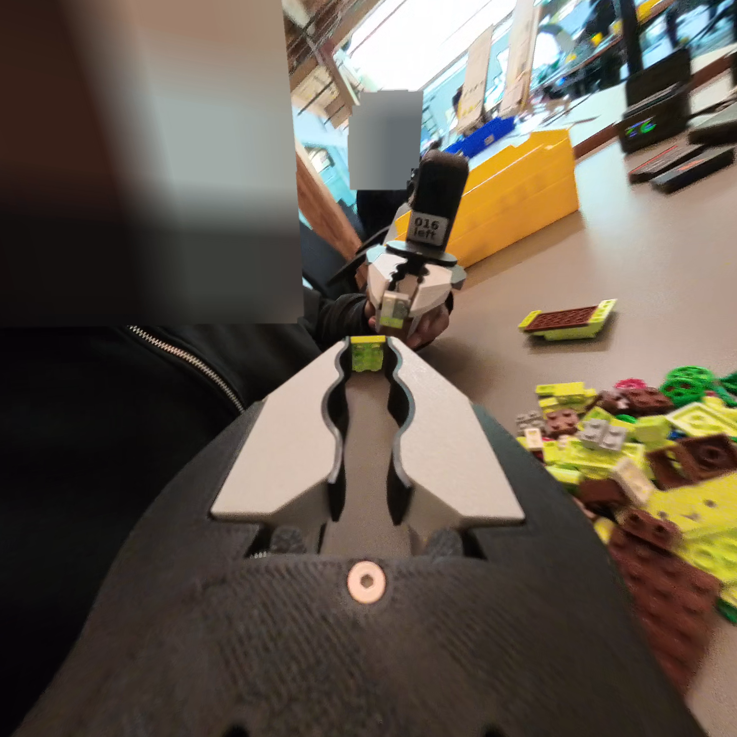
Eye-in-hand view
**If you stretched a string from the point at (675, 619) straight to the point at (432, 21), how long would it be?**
~6844 millimetres

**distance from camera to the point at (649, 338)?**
~211 millimetres

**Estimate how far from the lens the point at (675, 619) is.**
~107 millimetres

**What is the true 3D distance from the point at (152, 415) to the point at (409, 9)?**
~6825 millimetres

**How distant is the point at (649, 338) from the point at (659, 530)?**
~146 millimetres

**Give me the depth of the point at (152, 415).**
~208 millimetres

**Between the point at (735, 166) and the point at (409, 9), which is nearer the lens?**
the point at (735, 166)

